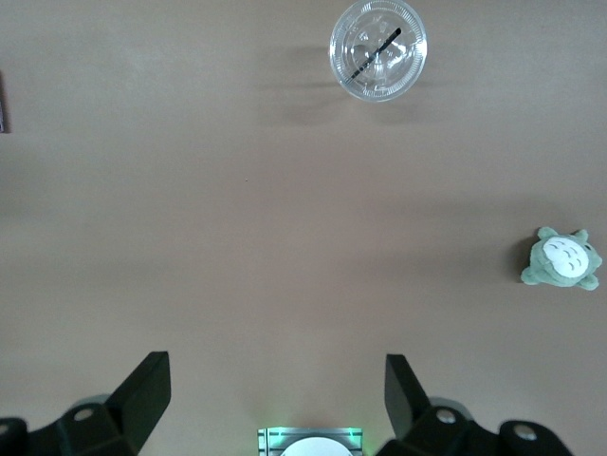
**Question:** From where this photo was taken, how far away is the dark straw at (378, 48)?
**Answer:** 41.0 centimetres

**Question:** From where this photo was taken, how far away is the grey-green plush toy at (561, 259)?
**Answer:** 52.0 centimetres

**Question:** From where this photo was taken, how far away is the surface at (272, 92)?
**Answer:** 51.1 centimetres

**Question:** From where this photo was taken, how far away is the surface at (505, 125)?
**Answer:** 52.0 centimetres

